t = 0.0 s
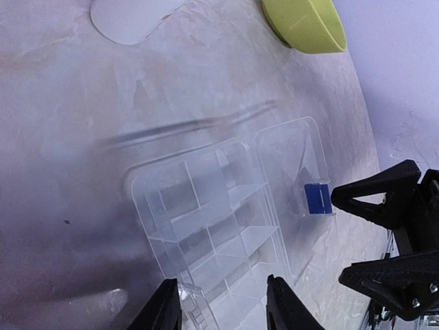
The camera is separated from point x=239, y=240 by 137 mm.
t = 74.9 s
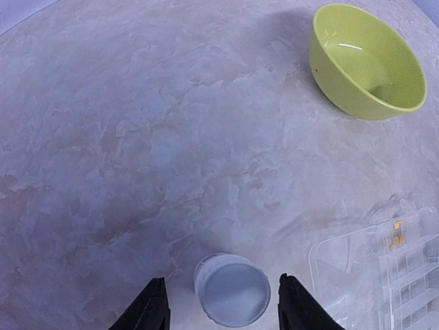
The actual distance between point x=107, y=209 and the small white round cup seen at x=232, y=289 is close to 105 mm.
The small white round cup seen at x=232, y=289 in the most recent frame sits 84 mm from the camera.
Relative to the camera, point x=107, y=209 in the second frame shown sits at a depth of 152 mm.
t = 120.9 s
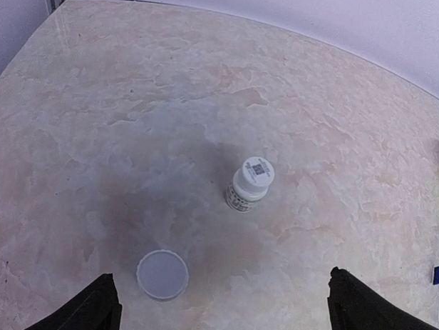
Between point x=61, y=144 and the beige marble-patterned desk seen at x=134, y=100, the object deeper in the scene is the beige marble-patterned desk seen at x=134, y=100.
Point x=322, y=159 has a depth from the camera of 269 mm.
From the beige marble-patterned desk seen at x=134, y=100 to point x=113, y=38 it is 126 mm.
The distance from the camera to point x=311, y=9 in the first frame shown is 159 mm.
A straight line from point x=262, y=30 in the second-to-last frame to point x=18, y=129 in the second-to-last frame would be 239 mm long.
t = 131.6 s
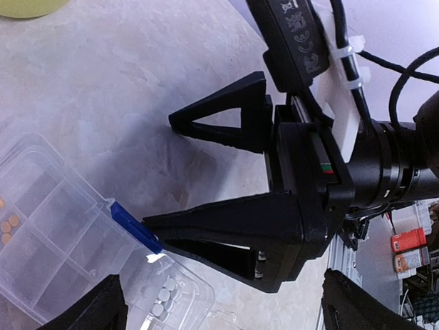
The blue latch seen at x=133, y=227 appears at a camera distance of 110 mm.
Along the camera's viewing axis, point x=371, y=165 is 121 mm out.
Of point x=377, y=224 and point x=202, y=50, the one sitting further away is point x=377, y=224.
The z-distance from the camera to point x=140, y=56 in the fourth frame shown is 201 mm.
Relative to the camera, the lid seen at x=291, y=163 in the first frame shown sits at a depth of 190 mm.
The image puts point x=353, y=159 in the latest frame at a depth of 120 mm.
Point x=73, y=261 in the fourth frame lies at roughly 113 mm from the camera.
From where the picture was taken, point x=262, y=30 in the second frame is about 217 mm away.
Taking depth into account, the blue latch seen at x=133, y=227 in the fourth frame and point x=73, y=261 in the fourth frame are 44 mm apart.
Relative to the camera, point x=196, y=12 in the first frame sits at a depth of 141 mm.
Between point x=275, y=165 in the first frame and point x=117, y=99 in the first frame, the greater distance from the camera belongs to point x=275, y=165 in the first frame.
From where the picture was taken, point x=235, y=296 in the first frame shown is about 128 mm away.
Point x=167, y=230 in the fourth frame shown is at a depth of 112 mm.
